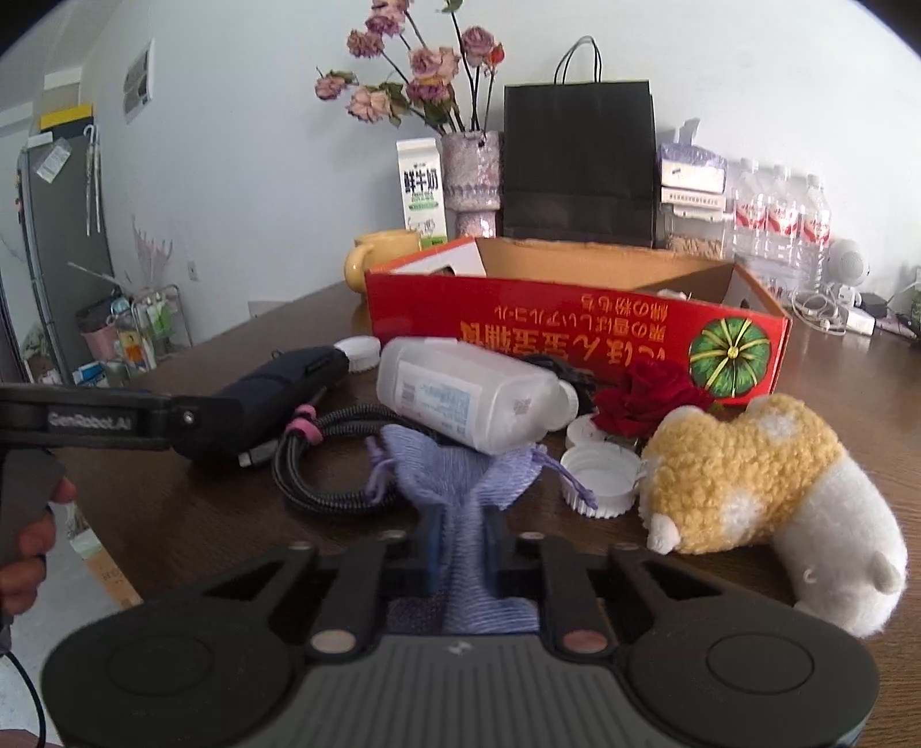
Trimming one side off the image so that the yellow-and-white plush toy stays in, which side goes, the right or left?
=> Left.
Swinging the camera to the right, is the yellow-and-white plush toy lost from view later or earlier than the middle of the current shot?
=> Later.
